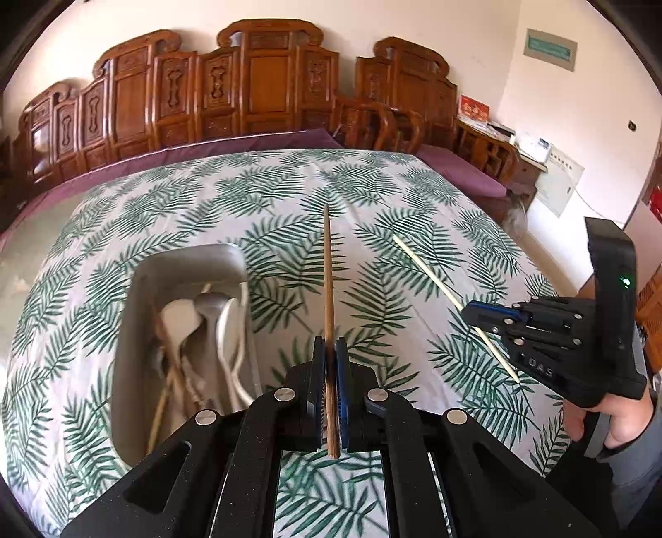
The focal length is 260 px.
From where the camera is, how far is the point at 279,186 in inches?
17.15

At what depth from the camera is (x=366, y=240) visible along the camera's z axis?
14.03 inches

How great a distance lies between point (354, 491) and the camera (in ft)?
0.483

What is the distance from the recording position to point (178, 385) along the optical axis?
0.181 metres

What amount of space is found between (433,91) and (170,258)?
1.609m

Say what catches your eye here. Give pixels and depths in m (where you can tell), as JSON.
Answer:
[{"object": "white oblong bin", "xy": [130, 315], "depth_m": 0.175}, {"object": "pale chopstick", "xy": [426, 269], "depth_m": 0.303}, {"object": "brown chopstick", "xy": [328, 282]}]

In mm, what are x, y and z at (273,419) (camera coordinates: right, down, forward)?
(-16, 39, 64)

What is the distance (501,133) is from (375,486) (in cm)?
197.5

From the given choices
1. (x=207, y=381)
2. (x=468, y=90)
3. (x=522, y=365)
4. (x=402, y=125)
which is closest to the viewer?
(x=522, y=365)

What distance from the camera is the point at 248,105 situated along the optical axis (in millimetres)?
934

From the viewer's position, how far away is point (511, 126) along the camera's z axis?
4.159 feet

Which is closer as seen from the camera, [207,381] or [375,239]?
[207,381]

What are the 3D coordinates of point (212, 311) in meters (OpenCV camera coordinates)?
(-0.115, 0.029, 0.228)

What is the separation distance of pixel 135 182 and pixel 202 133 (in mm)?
706

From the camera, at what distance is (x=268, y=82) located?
2.945 feet

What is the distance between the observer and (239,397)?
0.585 ft

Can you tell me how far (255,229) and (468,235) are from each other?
1.207 ft

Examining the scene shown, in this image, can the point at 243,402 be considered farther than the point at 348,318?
No
